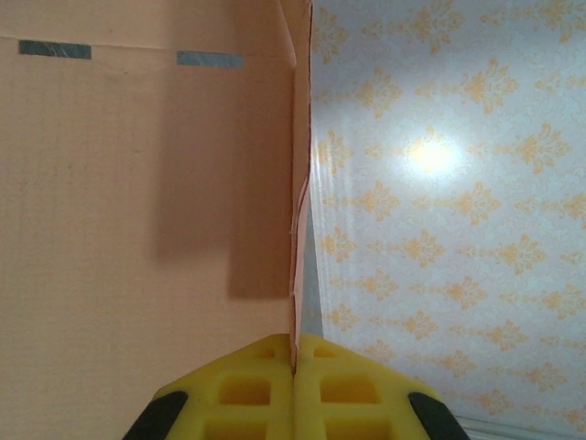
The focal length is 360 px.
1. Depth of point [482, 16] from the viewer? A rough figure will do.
37 cm
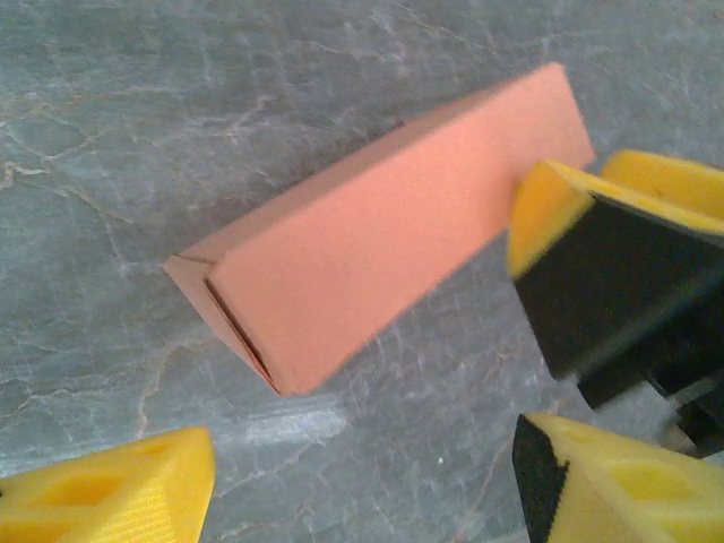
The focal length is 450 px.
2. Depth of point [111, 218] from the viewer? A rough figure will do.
19 cm
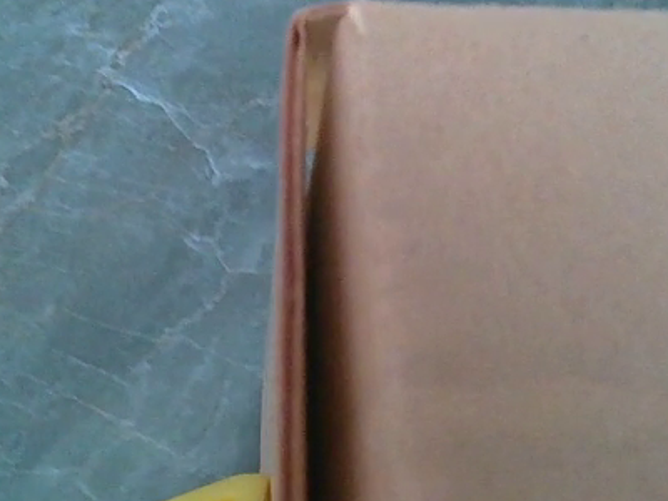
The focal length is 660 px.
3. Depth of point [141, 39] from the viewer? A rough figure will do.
17 cm
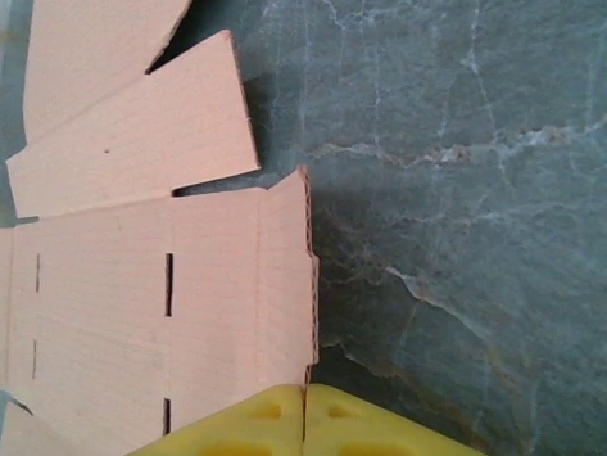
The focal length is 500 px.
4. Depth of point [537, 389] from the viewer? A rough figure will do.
8 cm
